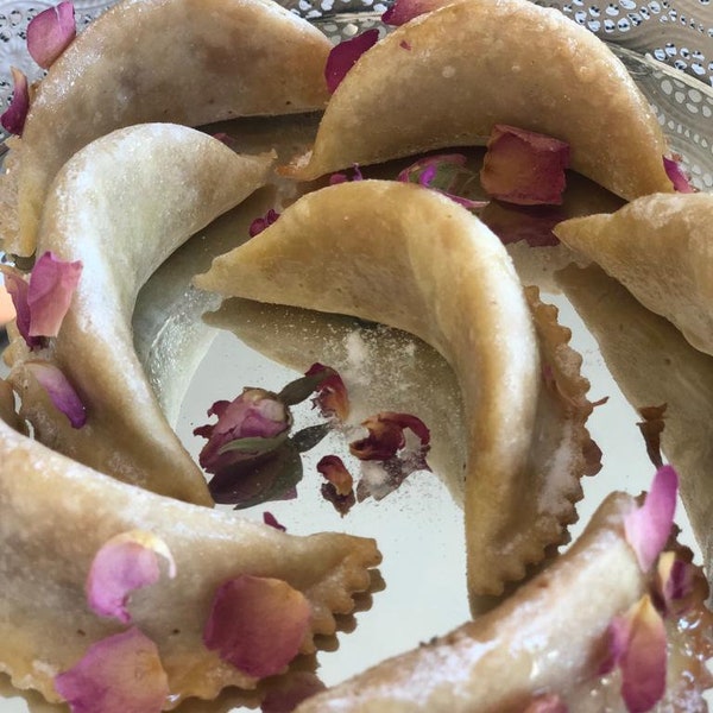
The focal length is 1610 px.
(1) Range to the golden-brown pastry @ (448, 313)?
Solution: 31.4 cm
(2) Range to the crushed rose petal fragment @ (257, 624)?
Solution: 28.4 cm
(3) Range to the pastry with crimped edge @ (119, 259)?
Solution: 33.8 cm
(4) Range to the point at (557, 100)?
Solution: 35.4 cm
